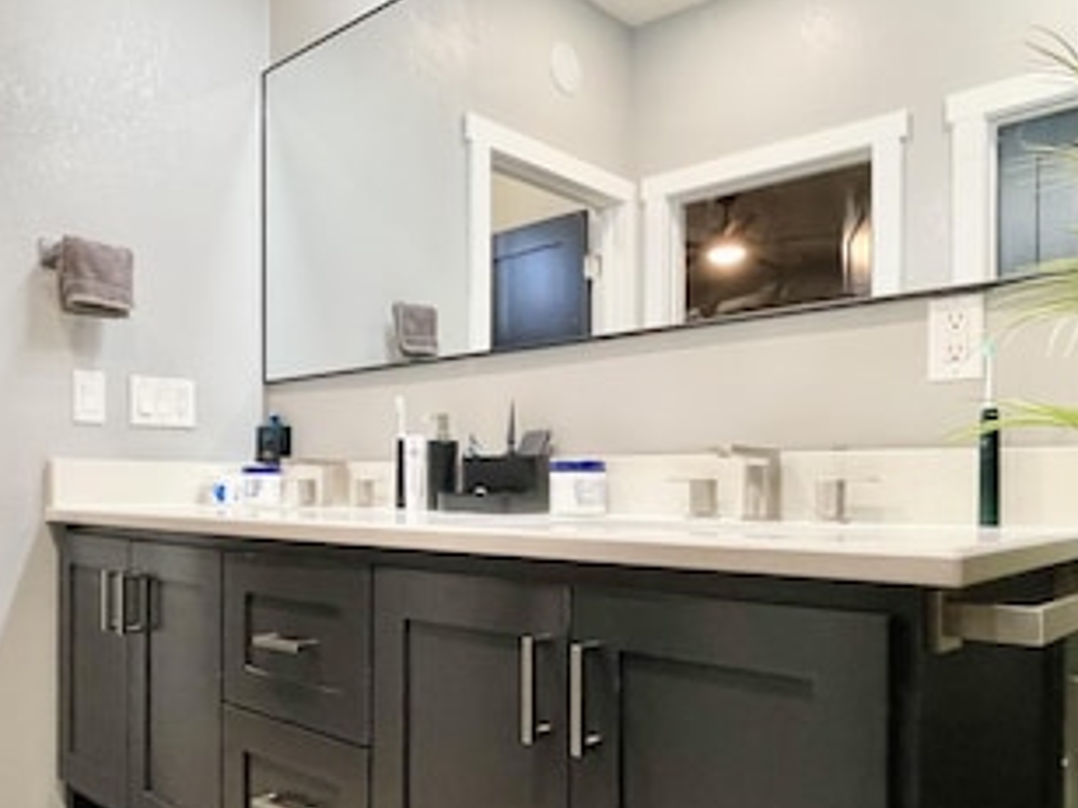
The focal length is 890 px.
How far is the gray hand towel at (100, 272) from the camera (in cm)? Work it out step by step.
Edges: (96, 240), (96, 316)
Real size ≈ 16.2 cm
Size in pixels = 316 - 240 = 76 px
Depth = focal length × real size / size in pixels = 890 × 16.2 / 76 = 189.7 cm
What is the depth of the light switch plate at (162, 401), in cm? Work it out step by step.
Edges: (128, 401), (197, 401)
Real size ≈ 16.3 cm
Size in pixels = 197 - 128 = 69 px
Depth = focal length × real size / size in pixels = 890 × 16.3 / 69 = 210.2 cm
